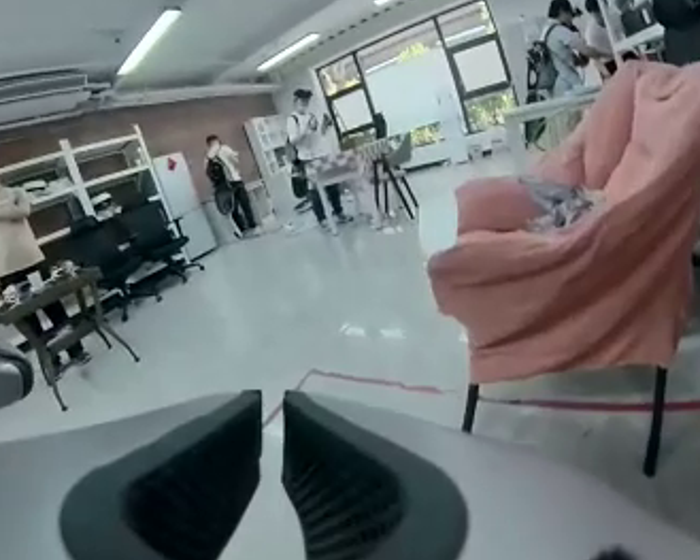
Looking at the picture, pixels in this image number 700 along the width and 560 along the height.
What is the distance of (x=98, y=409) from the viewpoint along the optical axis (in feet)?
4.329

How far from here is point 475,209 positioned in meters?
1.017

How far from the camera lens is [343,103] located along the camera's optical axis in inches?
194.01

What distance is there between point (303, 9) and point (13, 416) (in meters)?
5.312

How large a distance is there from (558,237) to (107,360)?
8.142 ft

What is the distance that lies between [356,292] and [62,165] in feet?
11.538

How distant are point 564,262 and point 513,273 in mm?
88

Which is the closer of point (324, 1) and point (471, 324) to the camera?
point (471, 324)

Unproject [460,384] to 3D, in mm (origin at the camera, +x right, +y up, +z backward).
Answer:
(386, -360, -1115)

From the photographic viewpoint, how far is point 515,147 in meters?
1.870

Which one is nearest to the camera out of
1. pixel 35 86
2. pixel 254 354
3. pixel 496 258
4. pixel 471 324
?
pixel 496 258

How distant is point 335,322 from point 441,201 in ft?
7.585

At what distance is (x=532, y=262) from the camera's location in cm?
53.3

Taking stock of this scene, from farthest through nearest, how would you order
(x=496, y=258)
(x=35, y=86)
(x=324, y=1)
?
(x=324, y=1) > (x=35, y=86) > (x=496, y=258)

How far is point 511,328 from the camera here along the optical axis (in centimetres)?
64.8

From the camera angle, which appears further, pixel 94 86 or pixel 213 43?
pixel 213 43

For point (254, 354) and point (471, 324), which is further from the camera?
point (254, 354)

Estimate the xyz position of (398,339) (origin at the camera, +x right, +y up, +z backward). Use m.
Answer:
(0.218, -0.263, -1.448)

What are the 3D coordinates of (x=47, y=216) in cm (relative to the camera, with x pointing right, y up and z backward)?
(-338.3, 62.7, -254.1)

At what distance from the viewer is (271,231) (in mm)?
4478

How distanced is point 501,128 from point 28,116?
6859mm

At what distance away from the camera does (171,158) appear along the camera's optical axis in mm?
3622

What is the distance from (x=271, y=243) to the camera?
3837 millimetres
